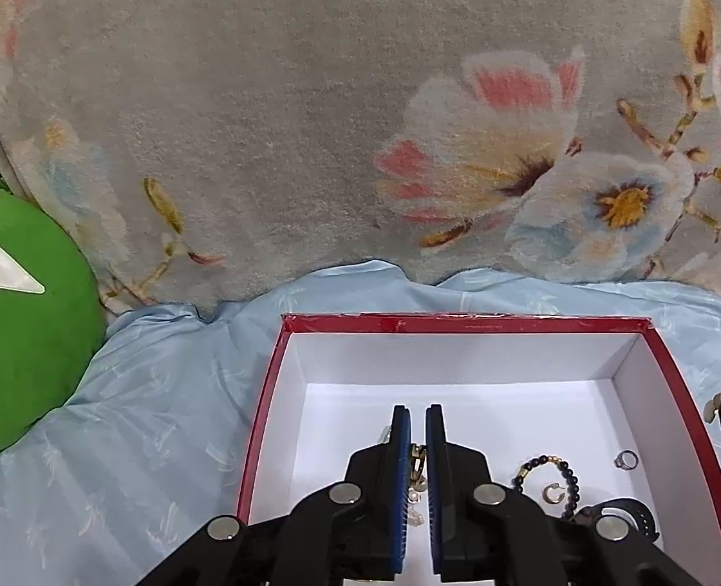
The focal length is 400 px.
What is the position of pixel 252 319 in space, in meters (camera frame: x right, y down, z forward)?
(-0.118, 0.028, 0.421)

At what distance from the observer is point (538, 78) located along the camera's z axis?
25.8cm

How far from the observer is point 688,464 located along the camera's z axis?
0.208m

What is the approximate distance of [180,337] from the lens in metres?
0.418

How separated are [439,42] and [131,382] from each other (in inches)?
17.36

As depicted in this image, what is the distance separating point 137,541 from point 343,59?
42.4cm

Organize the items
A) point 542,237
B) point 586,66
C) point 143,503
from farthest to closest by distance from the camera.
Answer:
1. point 542,237
2. point 143,503
3. point 586,66

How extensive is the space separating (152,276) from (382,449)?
17.21 inches

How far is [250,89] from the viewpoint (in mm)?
282

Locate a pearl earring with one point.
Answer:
[417, 478]

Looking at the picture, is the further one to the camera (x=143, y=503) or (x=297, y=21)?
(x=143, y=503)

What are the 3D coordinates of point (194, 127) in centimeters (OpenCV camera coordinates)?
(-14.9, -14.4, 30.5)

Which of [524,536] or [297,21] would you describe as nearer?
[524,536]

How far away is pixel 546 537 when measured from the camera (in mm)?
57

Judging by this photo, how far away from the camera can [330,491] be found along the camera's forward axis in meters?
0.080

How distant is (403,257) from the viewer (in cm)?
42.5

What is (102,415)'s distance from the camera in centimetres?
35.4

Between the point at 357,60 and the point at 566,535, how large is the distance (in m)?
0.306
